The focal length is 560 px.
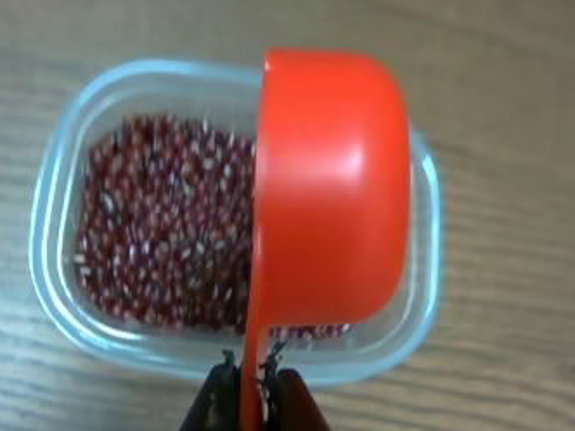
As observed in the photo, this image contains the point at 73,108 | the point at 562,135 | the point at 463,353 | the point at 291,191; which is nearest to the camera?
the point at 291,191

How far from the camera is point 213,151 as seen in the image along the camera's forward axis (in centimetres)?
25.6

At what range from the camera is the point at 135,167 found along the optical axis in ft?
0.79

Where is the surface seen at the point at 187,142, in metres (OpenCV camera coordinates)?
(-0.045, -0.033, 0.250)

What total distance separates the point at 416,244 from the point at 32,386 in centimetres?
17.9

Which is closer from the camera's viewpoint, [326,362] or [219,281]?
[326,362]

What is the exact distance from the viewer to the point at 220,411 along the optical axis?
0.07m

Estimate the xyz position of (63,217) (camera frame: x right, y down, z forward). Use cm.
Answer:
(-8.0, 0.0, 19.9)

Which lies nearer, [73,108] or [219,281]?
[73,108]

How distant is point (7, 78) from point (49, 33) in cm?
3.2

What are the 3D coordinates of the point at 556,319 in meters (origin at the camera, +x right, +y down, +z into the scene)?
(0.158, 0.061, 0.338)

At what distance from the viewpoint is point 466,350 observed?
31.6 centimetres

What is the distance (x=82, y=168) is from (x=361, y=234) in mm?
151

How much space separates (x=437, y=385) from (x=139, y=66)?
222 millimetres

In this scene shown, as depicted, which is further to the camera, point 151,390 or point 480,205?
point 480,205

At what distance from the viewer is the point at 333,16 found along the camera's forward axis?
1.087 feet

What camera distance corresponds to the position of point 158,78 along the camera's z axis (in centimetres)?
21.5

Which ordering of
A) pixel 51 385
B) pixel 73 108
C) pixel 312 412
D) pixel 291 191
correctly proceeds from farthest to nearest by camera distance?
pixel 51 385 > pixel 73 108 > pixel 291 191 > pixel 312 412

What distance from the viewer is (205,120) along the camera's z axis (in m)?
0.25

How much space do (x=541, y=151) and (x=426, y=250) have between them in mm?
169

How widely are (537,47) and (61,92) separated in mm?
303

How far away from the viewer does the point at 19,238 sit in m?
0.26

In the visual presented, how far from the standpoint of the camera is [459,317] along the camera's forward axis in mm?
319
